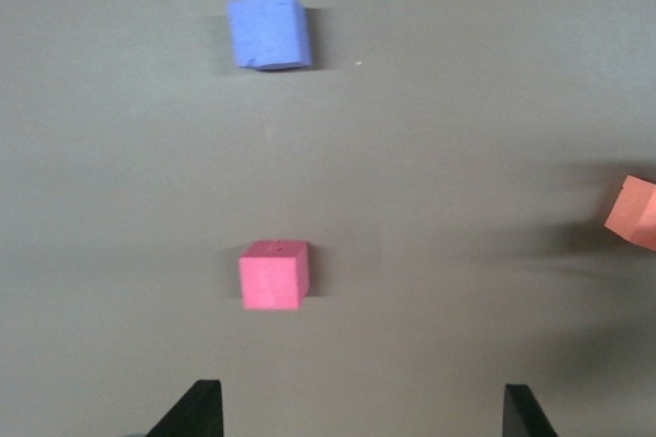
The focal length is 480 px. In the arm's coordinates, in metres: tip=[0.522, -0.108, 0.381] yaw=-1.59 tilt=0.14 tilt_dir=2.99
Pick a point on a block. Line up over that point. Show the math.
Block: pixel (270, 38)
Where the gripper would land: (390, 207)
Error right in the picture ≈ -0.106 m
Error up in the picture ≈ 0.174 m
Picture right, in the arm's axes = (cos(yaw), sin(yaw)) = (cos(-1.59), sin(-1.59)) = (-0.019, -1.000)
Picture up, in the arm's axes = (-sin(yaw), cos(yaw)) = (1.000, -0.019)
Move = error right * picture right + error up * picture up = -0.106 * (-0.019, -1.000) + 0.174 * (1.000, -0.019) = (0.176, 0.103) m
New position = tip + move = (0.522, -0.108) + (0.176, 0.103) = (0.698, -0.005) m
Distance to move = sqrt(0.176^2 + 0.103^2) = 0.204 m
Lined up before the move (within 0.02 m)? 0.204 >= 0.02, so no
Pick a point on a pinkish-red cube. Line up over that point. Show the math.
Pinkish-red cube: pixel (273, 268)
Where the gripper would land: (390, 207)
Error right in the picture ≈ -0.124 m
Error up in the picture ≈ -0.053 m
Picture right, in the arm's axes = (cos(yaw), sin(yaw)) = (cos(-1.59), sin(-1.59)) = (-0.019, -1.000)
Picture up, in the arm's axes = (-sin(yaw), cos(yaw)) = (1.000, -0.019)
Move = error right * picture right + error up * picture up = -0.124 * (-0.019, -1.000) + (-0.053) * (1.000, -0.019) = (-0.051, 0.125) m
New position = tip + move = (0.522, -0.108) + (-0.051, 0.125) = (0.471, 0.017) m
Distance to move = sqrt((-0.051)^2 + 0.125^2) = 0.135 m
Lined up before the move (within 0.02 m)? 0.135 >= 0.02, so no
